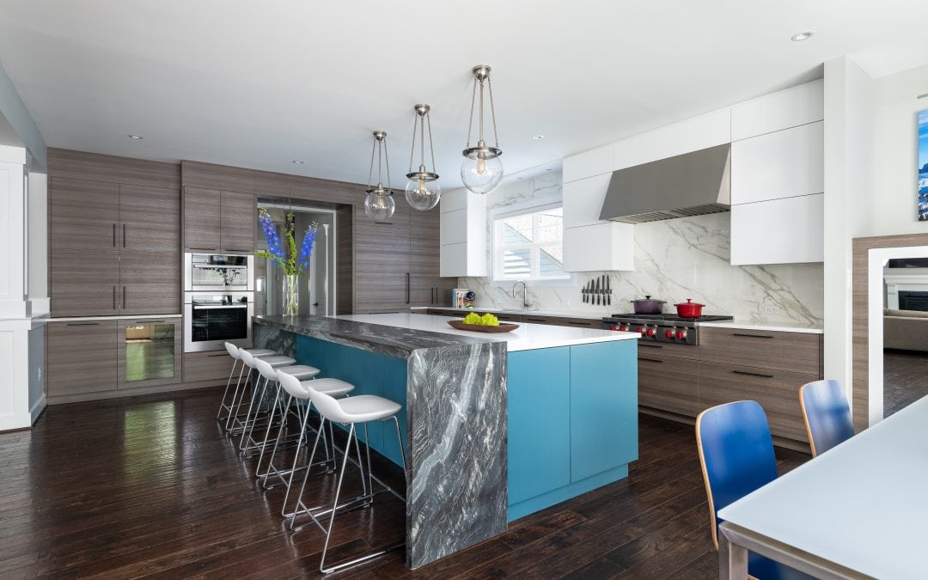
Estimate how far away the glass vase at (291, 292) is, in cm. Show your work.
Edge pixels: (291, 274), (291, 316)
Real size: about 35.5 cm
Size in the image = 316 - 274 = 42 px
Focal length: about 490 px
Depth = focal length * real size / size in the image = 490 * 35.5 / 42 = 414.2 cm
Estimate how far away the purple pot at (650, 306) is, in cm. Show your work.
Edge pixels: (631, 302), (666, 302)
Real size: about 32.0 cm
Size in the image = 666 - 631 = 35 px
Depth = focal length * real size / size in the image = 490 * 32.0 / 35 = 448.0 cm
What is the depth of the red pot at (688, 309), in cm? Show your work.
Edge pixels: (674, 304), (704, 306)
Real size: about 24.8 cm
Size in the image = sqrt((704 - 674)^2 + (306 - 304)^2) = 30 px
Depth = focal length * real size / size in the image = 490 * 24.8 / 30 = 405.1 cm
